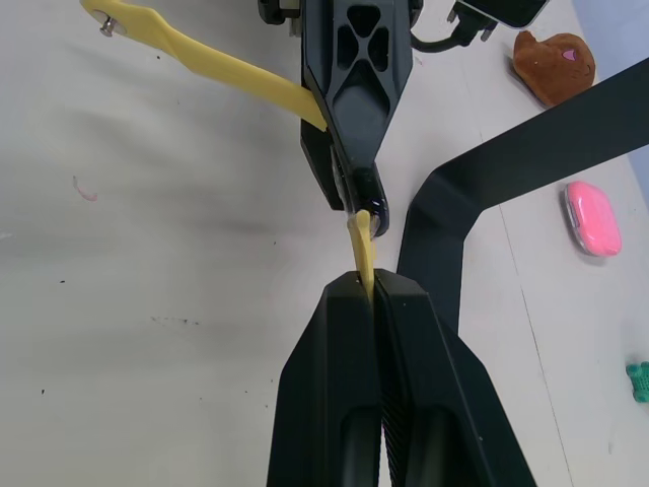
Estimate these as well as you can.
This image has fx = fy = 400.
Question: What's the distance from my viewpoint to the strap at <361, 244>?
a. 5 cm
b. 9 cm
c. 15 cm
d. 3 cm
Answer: b

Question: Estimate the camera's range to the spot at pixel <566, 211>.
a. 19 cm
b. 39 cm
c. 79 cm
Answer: b

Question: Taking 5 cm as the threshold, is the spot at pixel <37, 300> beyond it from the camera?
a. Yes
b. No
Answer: a

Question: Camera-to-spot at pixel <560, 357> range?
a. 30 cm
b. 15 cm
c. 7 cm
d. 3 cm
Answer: a

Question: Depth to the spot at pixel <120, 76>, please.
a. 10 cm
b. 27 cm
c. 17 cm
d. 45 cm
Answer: c

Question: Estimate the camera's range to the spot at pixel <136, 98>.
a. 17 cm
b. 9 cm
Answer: a

